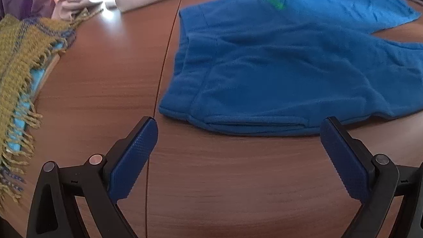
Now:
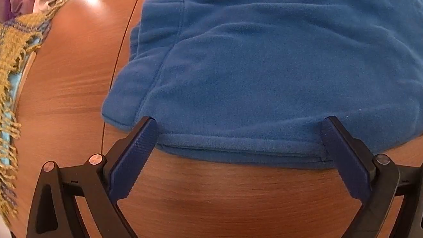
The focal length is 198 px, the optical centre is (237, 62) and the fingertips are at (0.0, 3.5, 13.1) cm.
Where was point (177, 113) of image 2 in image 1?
[220, 105]
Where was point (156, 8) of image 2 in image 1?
[198, 41]
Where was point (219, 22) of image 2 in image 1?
[241, 55]
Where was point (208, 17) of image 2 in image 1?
[233, 52]
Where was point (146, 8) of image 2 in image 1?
[190, 40]
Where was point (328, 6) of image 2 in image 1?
[309, 48]
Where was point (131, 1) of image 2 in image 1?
[166, 31]
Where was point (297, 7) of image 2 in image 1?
[290, 48]
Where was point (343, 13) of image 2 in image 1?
[317, 53]
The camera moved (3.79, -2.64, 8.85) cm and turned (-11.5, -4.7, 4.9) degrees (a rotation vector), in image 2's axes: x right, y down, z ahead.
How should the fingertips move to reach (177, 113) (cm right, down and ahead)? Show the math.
Match in image 1: (220, 105)
Lens distortion: small
Corrected for the turn = (220, 105) rotated by (11.5, 4.7, -4.9) degrees = (238, 65)
Parallax in x = 238 − 177 = 61 px
Pixels from centre = 238 − 237 = 1 px
Depth = (focal length × move right − pixels from centre × move ahead) / parallax = (198 × 3.79 − 1 × 8.85) / 61 = (750.42 − 8.85) / 61 = 741.57 / 61 = 12.2 cm
Right of the camera ≈ -3.9 cm
Down from the camera ≈ 3.3 cm
From the fingertips = (right, down, depth) − fingertips = (-3.9, 3.3, 12.2) − (0.0, 3.5, 13.1) = (-3.9, -0.2, -0.9) cm
Between the fingers? maybe
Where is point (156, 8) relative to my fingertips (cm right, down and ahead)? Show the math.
Match in image 1: (198, 41)
Lens distortion: too large to triangulate
Estimated depth ≈ 16.4 cm
Right of the camera ≈ -7.4 cm
Down from the camera ≈ -4.9 cm
From the fingertips = (right, down, depth) − fingertips = (-7.4, -4.9, 16.4) − (0.0, 3.5, 13.1) = (-7.4, -8.4, 3.3) cm
Between the fingers? no
